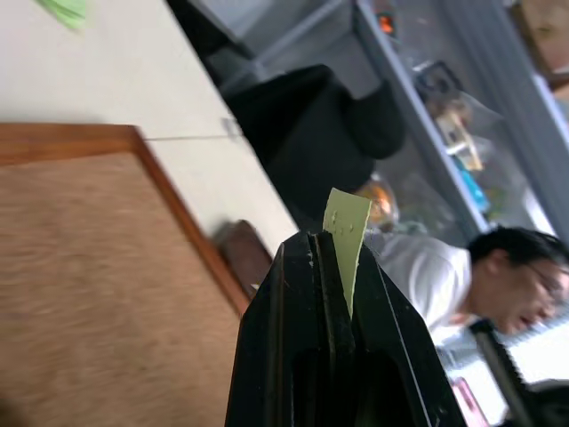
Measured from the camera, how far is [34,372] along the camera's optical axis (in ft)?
0.387

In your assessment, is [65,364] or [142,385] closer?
[65,364]

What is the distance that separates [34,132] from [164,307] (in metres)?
0.109

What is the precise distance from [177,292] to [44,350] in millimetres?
83

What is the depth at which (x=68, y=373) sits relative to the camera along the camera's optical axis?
0.127 meters

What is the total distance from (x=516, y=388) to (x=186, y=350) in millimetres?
167

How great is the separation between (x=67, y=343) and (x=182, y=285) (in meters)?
0.084

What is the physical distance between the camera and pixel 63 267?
0.483 feet

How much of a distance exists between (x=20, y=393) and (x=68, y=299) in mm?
39

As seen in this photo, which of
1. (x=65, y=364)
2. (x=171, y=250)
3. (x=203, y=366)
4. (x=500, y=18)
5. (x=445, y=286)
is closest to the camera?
(x=65, y=364)

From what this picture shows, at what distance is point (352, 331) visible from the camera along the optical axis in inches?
2.43

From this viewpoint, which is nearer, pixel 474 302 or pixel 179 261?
pixel 179 261

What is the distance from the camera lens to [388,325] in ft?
0.201

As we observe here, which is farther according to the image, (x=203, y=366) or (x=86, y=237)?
(x=203, y=366)

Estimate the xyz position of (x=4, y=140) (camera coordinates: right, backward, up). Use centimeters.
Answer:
(-12.3, -15.3, 3.3)

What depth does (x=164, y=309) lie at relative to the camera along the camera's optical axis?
188mm

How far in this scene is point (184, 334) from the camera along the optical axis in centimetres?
19.1

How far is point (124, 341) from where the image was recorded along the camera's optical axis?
155 millimetres

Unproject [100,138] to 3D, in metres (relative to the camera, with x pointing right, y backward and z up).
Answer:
(-0.112, -0.212, 0.047)

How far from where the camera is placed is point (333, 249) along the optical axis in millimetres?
77

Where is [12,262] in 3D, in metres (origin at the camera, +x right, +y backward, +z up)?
(-0.102, -0.129, -0.018)

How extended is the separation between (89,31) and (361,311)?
31.6 cm

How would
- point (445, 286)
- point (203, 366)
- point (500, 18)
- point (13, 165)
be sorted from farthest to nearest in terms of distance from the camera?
1. point (500, 18)
2. point (445, 286)
3. point (203, 366)
4. point (13, 165)
